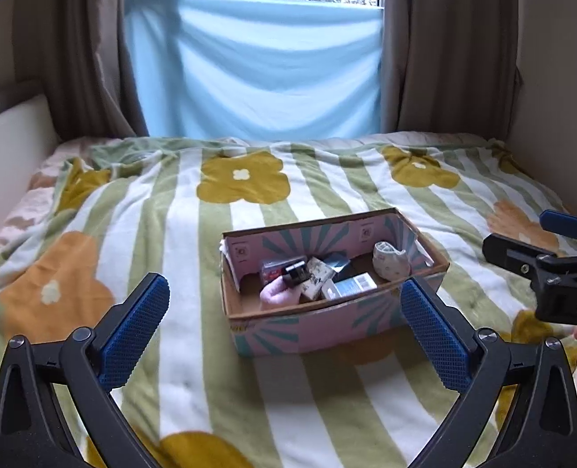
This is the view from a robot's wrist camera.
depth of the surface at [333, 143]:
982 mm
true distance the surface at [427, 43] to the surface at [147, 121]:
1234 mm
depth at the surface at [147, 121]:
1011 mm
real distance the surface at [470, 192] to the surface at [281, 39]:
911 mm
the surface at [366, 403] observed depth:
321 mm
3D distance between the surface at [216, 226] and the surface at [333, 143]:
627 mm
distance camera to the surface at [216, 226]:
550 mm
